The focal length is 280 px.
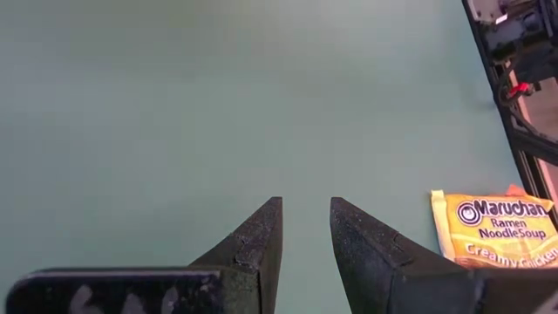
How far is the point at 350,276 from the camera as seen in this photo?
0.083 meters

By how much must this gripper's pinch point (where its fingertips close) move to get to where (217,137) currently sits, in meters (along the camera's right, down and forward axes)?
(-0.047, -0.032, 0.055)

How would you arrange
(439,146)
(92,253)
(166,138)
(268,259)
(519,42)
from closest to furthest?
(268,259) < (92,253) < (166,138) < (439,146) < (519,42)

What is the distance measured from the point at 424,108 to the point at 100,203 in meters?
0.298

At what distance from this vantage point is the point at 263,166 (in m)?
0.178

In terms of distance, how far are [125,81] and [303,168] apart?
118 mm

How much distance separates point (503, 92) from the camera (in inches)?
15.47

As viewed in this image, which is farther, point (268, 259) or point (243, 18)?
point (243, 18)

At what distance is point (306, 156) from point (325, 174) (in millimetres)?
21

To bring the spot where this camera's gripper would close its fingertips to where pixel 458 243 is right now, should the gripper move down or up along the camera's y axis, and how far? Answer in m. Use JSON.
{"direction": "down", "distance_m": 0.057}

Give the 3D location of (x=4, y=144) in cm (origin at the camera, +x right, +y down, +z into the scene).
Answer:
(-11.1, -0.6, 11.3)

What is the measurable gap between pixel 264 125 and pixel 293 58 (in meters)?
0.061

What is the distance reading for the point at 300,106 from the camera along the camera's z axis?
0.668ft

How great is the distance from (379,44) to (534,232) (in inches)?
9.18

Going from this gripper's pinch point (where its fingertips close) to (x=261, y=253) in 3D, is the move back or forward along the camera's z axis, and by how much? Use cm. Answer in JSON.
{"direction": "back", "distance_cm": 4.6}

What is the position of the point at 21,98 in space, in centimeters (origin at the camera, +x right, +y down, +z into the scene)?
(-11.0, -2.6, 11.8)

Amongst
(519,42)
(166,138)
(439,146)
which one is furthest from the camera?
(519,42)

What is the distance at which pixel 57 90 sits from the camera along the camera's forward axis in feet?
0.412

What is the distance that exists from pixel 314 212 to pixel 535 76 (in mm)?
385

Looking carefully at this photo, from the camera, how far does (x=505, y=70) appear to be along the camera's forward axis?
0.391 metres

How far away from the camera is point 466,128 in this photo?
0.343 metres

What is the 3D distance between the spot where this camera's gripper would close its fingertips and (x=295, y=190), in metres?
0.078

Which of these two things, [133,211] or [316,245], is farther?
[316,245]

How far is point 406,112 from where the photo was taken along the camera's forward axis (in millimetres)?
279

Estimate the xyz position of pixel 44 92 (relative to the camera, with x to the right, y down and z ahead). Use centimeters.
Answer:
(-10.4, -2.9, 12.3)

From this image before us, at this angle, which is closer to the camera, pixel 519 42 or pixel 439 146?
pixel 439 146

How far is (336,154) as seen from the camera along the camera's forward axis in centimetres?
21.5
